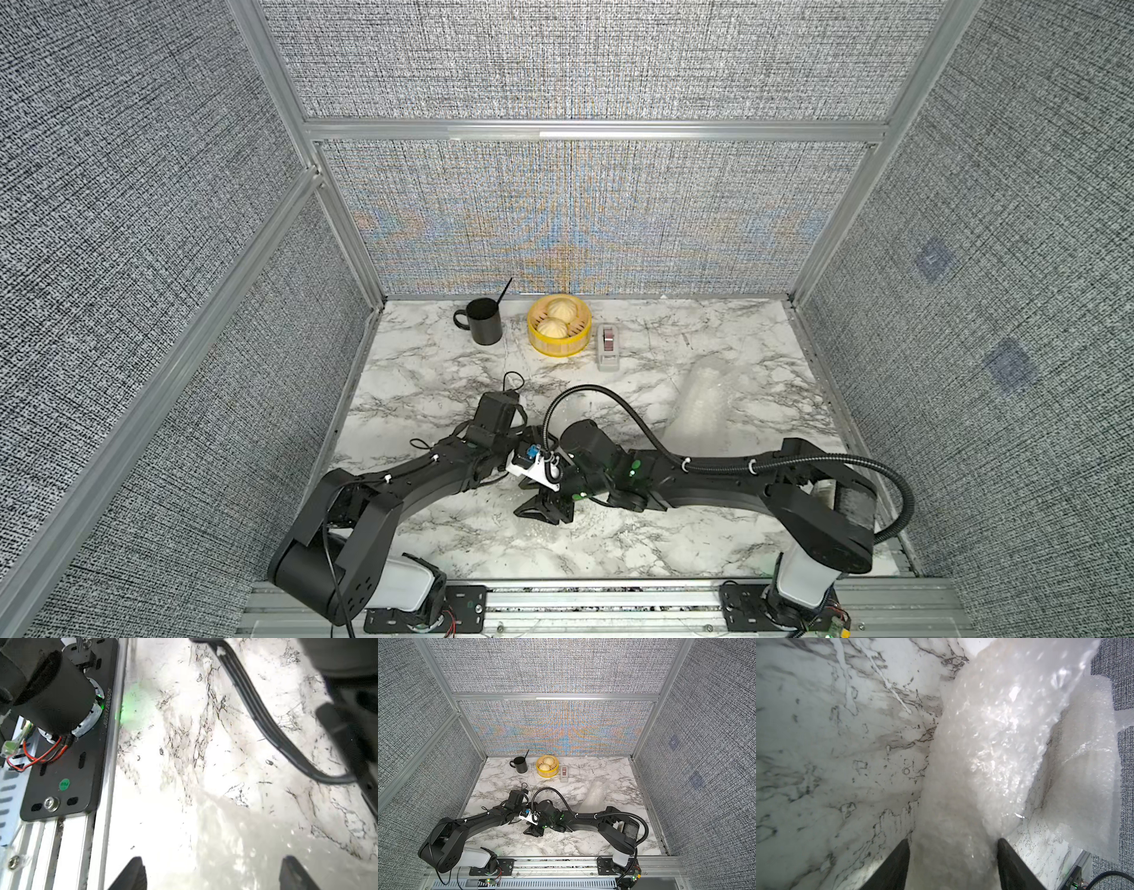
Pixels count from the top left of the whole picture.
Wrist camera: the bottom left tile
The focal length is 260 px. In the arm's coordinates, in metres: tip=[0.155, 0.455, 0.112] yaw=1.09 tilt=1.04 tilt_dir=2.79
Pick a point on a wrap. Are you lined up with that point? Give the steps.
Wrap: at (237, 887)
Going straight down, the gripper lands at: (245, 888)
Offset right in the picture ≈ -0.005 m
Offset up in the picture ≈ 0.001 m
Picture right, in the arm's axes = (cos(yaw), sin(yaw)) = (cos(1.09), sin(1.09)) = (0.462, 0.887)
Picture up, in the arm's axes = (-sin(yaw), cos(yaw)) = (-0.887, 0.462)
Move = offset right × picture right + offset up × picture up = -0.005 × (0.462, 0.887) + 0.001 × (-0.887, 0.462) = (-0.003, -0.004) m
Goal = tip + move = (0.155, 0.455) + (-0.003, -0.004) = (0.152, 0.451) m
Distance to move = √((-0.003)² + (-0.004)²) = 0.005 m
Lined up (within 0.02 m)? 0.005 < 0.02, so yes
